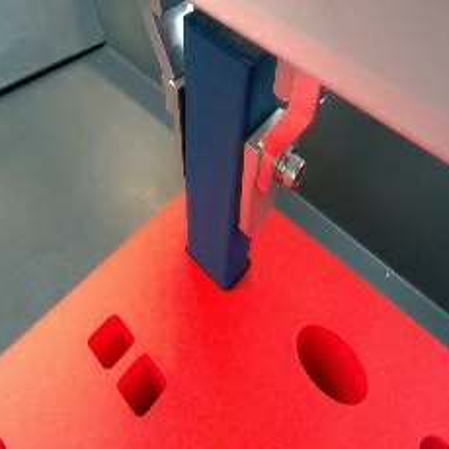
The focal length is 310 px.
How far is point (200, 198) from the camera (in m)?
0.149
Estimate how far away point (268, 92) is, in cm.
11.2
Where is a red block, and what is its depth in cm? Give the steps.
Location: (299, 379)
Endpoints: (10, 348), (446, 348)
Size in pixels = 446 - 10 = 436 px
True size ≈ 22.8 cm
Distance from the camera = focal length * true size / size in pixels = 310 * 22.8 / 436 = 16.2 cm
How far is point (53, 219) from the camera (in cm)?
25.9
